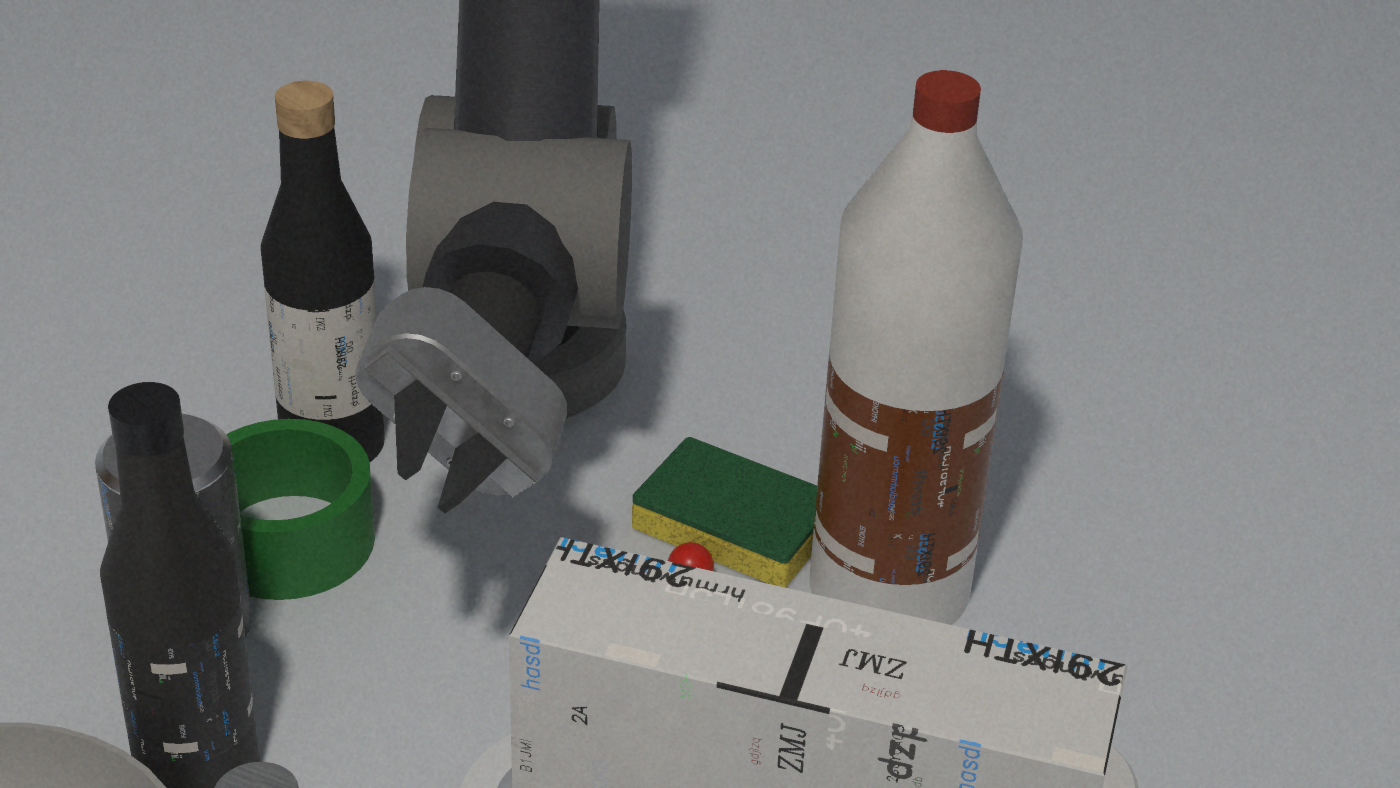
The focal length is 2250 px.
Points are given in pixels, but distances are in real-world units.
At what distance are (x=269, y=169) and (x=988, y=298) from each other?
0.646 m

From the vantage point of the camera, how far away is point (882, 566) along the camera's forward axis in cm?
116.3

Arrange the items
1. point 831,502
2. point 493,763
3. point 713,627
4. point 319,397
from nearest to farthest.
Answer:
point 713,627, point 493,763, point 831,502, point 319,397

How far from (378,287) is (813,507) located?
0.355 meters

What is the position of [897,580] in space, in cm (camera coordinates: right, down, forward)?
(10.2, 9.7, 116.7)

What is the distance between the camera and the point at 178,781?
1.061 metres

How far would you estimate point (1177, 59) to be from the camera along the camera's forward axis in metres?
1.704

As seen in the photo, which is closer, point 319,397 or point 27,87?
point 319,397

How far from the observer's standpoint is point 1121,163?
1.582 metres

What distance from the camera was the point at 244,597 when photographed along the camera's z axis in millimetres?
1159

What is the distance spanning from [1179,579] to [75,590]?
59.9 cm

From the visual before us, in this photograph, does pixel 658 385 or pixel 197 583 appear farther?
pixel 658 385

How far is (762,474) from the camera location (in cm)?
125.9

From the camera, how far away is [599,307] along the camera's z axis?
114.3 cm

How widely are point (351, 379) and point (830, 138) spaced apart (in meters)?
0.481

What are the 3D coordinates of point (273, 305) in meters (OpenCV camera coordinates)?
(-0.232, -0.048, 1.224)

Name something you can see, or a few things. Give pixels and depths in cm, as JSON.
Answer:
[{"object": "bottle", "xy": [173, 604], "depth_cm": 99.3}]

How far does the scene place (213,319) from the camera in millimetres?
1398
